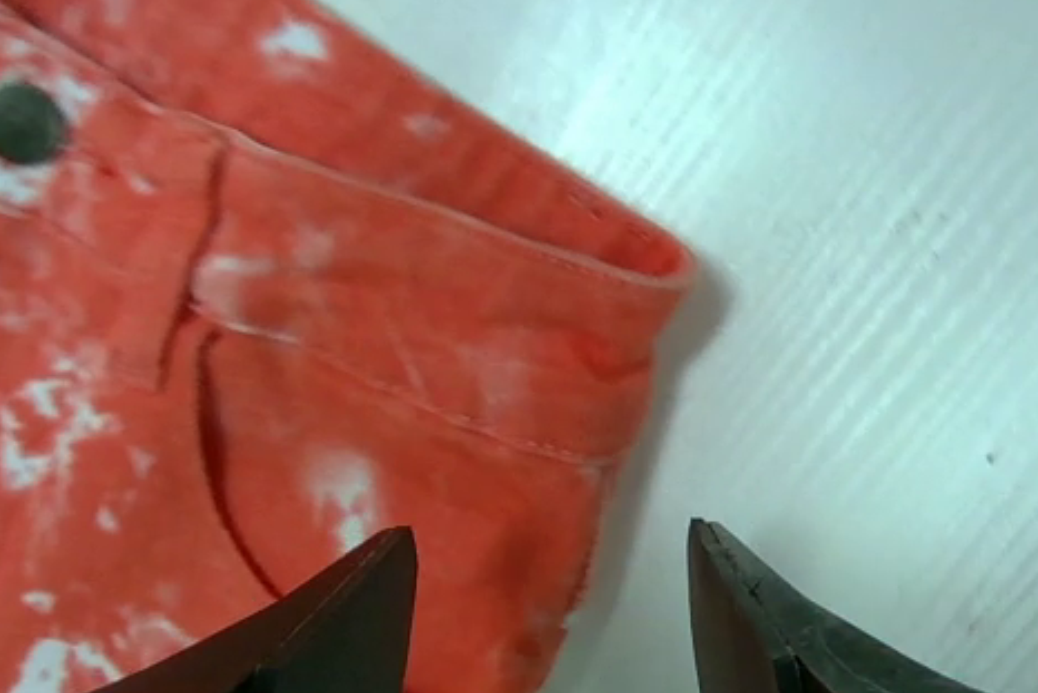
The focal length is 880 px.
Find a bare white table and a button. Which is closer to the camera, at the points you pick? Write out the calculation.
Bare white table: at (934, 290), depth ≈ 16.6 cm
Button: at (23, 119), depth ≈ 20.2 cm
Compare the depths: 16.6 < 20.2
Closer: bare white table
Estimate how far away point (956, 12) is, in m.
0.158
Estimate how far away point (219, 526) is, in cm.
20.2
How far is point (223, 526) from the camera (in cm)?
20.1
